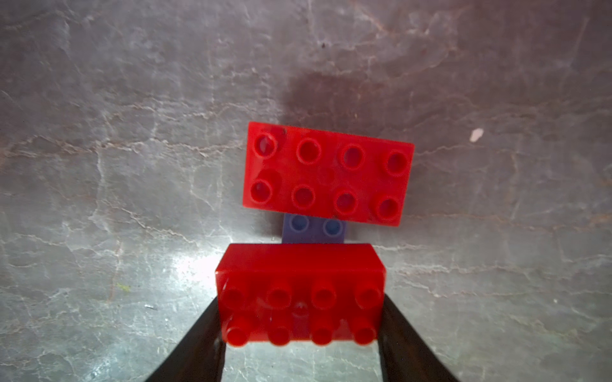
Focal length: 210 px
Operator: between the blue brick near (304, 229) and the red lego brick near (315, 173) which is further from camera
Use a full sentence.
Robot: Measured from the camera, the farther of the blue brick near (304, 229) and the red lego brick near (315, 173) is the blue brick.
Operator: Looking at this picture, how long is the red lego brick near (315, 173), in cm? A rough figure will do. Use a full sentence.
Robot: The span of the red lego brick near (315, 173) along its longest direction is 6 cm.
